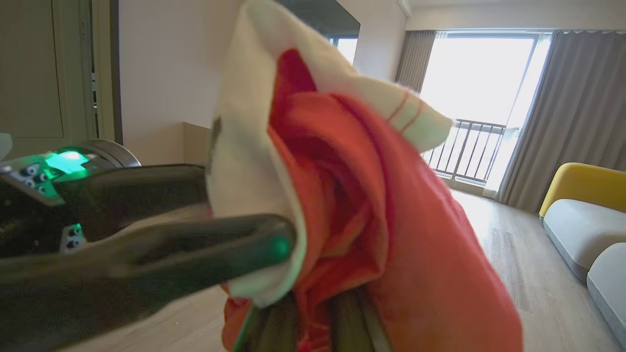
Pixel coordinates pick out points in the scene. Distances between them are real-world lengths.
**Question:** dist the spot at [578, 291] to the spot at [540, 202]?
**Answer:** I'd say 1.92 metres.

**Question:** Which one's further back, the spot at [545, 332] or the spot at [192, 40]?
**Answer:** It's the spot at [192, 40].

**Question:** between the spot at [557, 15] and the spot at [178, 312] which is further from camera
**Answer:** The spot at [557, 15] is deeper.

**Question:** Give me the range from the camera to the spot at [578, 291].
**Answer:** Looks like 1.16 metres.

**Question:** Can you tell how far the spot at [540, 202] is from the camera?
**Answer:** Around 2.63 metres.

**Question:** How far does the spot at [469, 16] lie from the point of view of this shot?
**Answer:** The spot at [469, 16] sits about 2.71 metres away.

